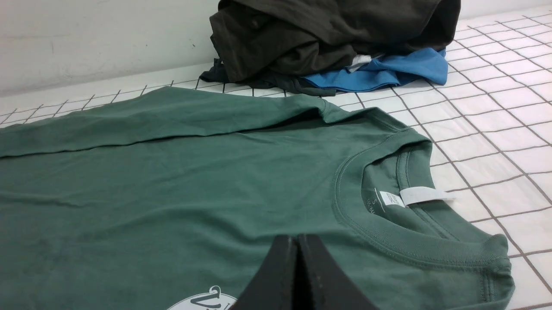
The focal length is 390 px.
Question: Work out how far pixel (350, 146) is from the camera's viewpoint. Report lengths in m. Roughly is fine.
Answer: 0.43

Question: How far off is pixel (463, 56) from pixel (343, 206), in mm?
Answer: 376

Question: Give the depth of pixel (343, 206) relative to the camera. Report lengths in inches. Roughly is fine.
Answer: 14

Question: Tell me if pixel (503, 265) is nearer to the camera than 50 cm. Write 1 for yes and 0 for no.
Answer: 1

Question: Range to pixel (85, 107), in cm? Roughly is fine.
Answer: 66

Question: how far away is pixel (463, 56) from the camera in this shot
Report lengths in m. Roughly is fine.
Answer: 0.59

